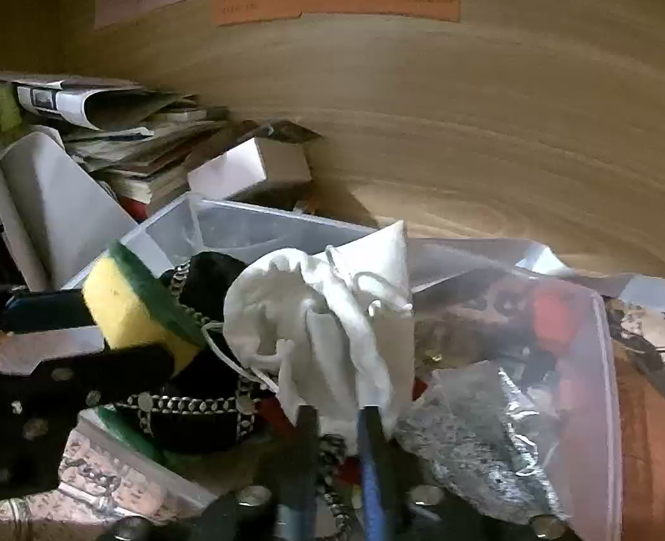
[request] Which of the two, point (600, 514) or point (337, 75), is further from the camera?
[reply] point (337, 75)
[request] What depth does the camera see point (69, 445) at? [centimeters]
[reply] 17.4
[request] Which is nearer to us in this shot, point (4, 238) or point (117, 333)?
[reply] point (117, 333)
[request] Say the depth of point (156, 45). [centimeters]
[reply] 32.3
